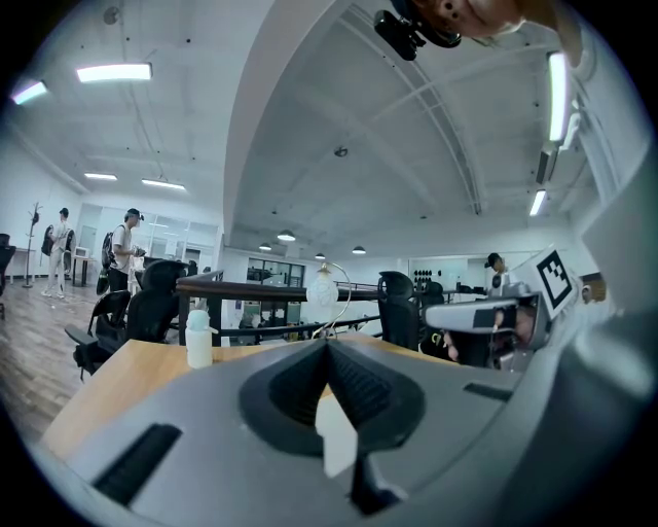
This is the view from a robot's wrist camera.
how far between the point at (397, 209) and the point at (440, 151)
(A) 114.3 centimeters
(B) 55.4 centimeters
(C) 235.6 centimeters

(C) 235.6 centimeters

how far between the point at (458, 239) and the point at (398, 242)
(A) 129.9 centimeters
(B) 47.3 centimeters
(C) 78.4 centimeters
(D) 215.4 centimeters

(D) 215.4 centimeters

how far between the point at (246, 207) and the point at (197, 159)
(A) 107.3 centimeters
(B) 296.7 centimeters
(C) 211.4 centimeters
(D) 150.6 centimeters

(C) 211.4 centimeters

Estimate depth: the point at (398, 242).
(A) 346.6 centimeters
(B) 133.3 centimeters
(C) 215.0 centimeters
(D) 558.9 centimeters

(D) 558.9 centimeters

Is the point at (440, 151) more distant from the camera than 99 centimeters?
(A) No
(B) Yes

(B) Yes

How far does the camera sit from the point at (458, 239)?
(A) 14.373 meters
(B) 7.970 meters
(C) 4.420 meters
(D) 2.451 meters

(C) 4.420 meters

